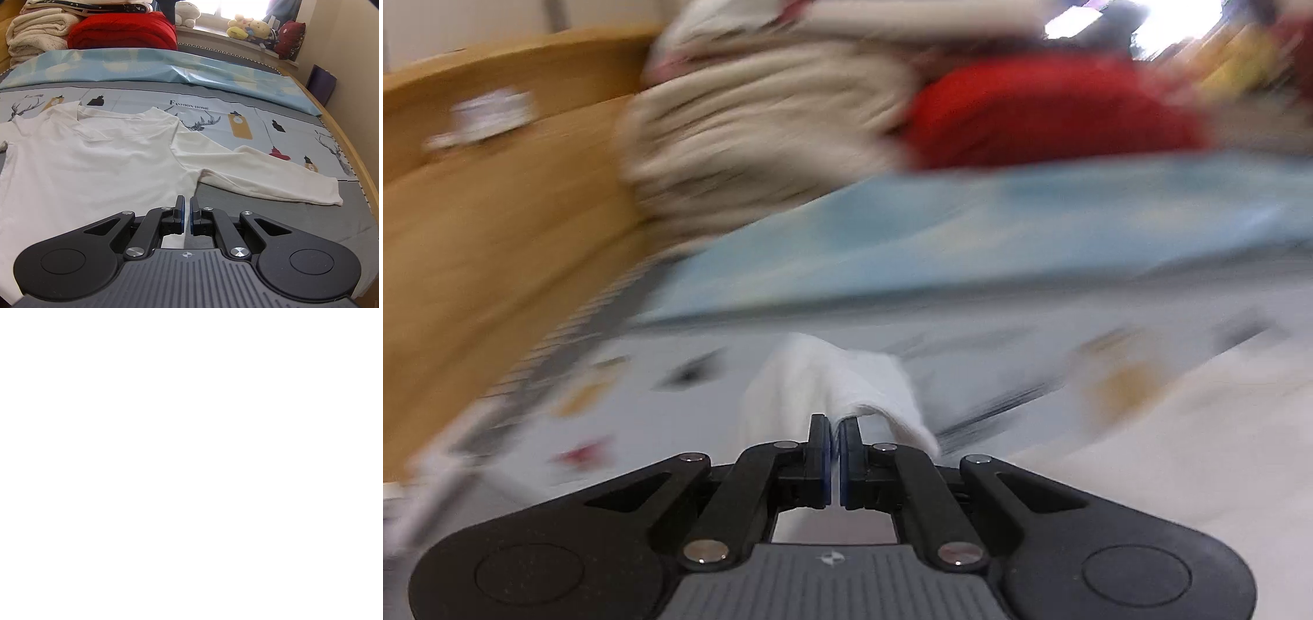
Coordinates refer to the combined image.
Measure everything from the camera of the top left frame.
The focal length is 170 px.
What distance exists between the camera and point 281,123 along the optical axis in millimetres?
590

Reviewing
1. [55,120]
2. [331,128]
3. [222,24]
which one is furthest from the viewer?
[222,24]

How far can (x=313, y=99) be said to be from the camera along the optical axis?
81.1 centimetres

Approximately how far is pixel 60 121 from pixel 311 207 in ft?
2.257

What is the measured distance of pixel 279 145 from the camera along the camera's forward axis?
0.493m

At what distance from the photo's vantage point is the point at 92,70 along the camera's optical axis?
1.991ft

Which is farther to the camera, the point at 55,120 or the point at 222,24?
the point at 222,24

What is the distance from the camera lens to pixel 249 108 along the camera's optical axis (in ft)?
2.002

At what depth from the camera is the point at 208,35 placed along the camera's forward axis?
1.046 metres

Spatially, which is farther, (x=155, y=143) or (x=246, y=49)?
(x=246, y=49)

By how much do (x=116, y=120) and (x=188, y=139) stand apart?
0.656 feet

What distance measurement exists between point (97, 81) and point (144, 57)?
24.2 centimetres

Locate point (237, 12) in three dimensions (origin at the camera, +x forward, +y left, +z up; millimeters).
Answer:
(1089, -423, 1245)

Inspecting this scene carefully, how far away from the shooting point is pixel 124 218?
0.082 meters

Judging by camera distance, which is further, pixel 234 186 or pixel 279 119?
pixel 279 119

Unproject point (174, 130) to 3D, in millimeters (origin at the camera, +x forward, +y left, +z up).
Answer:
(438, 33, 72)

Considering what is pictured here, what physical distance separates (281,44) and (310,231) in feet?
4.631

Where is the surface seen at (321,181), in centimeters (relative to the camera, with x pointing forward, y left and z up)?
(41.9, -40.1, -6.8)

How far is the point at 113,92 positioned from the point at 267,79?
2.530 feet

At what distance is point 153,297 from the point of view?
0.122 ft

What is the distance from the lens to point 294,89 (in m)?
0.818

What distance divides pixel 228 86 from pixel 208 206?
0.534m

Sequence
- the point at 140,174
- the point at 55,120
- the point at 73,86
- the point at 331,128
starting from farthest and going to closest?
the point at 331,128, the point at 73,86, the point at 55,120, the point at 140,174
